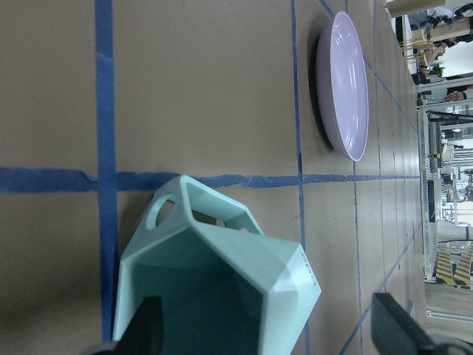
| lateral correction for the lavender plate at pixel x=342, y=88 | Right |
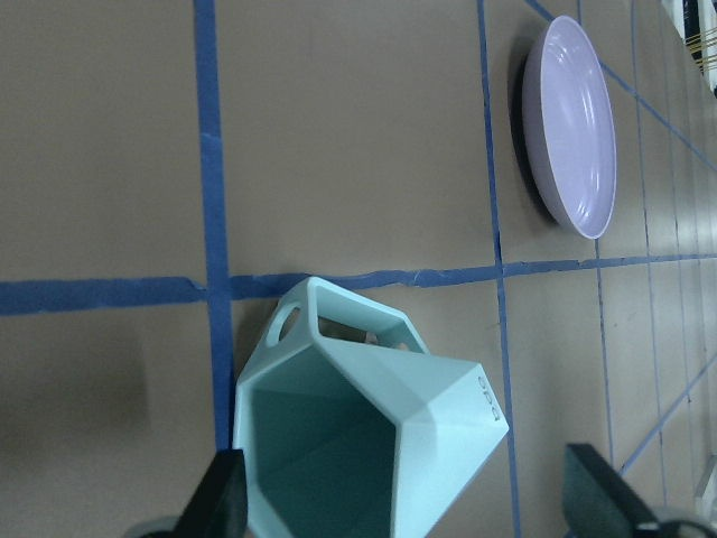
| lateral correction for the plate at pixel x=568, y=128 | Right |
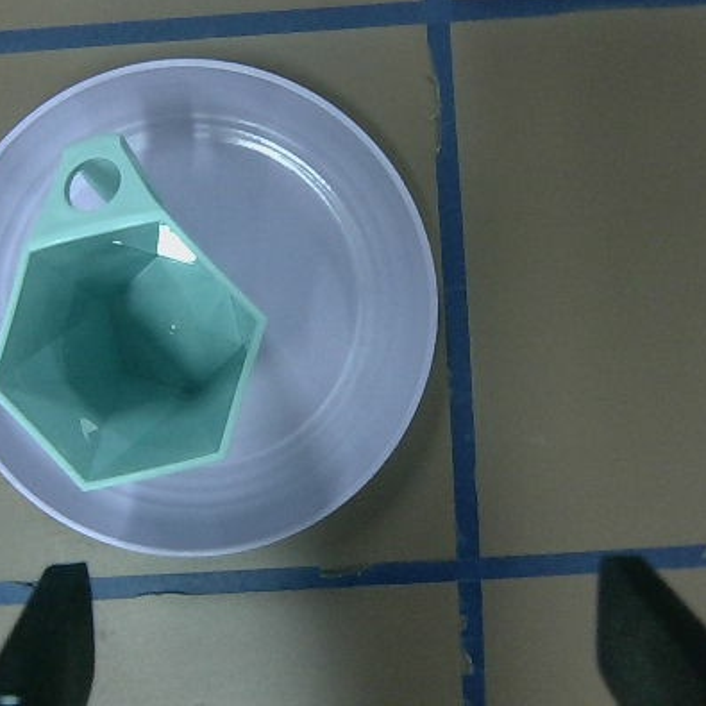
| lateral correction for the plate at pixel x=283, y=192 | Left |
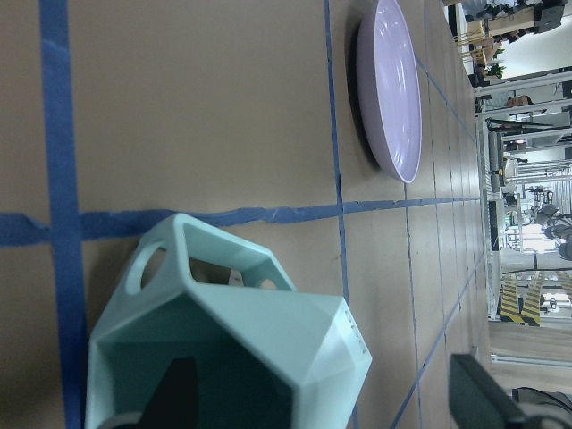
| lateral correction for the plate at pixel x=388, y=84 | Right |
